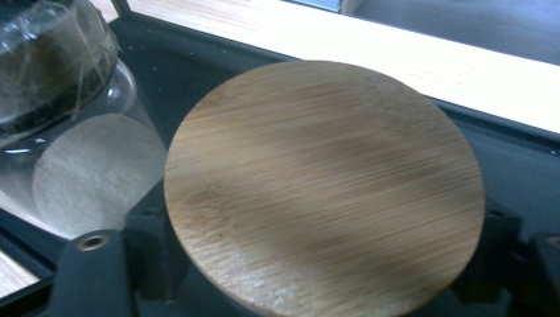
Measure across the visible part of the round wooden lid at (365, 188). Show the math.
Actual size ≈ 5.8 cm
Endpoints: (164, 188), (482, 188)
Size in pixels = 482 − 164 = 318 px
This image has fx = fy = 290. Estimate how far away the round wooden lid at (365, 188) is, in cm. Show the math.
Depth = focal length × actual size / size in pixels = 290 × 5.8 / 318 = 5.3 cm
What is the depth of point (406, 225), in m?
0.048
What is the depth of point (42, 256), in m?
0.136
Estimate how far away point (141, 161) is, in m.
0.104
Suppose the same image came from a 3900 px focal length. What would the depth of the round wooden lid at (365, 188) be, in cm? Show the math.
Depth = focal length × actual size / size in pixels = 3900 × 5.8 / 318 = 71.1 cm
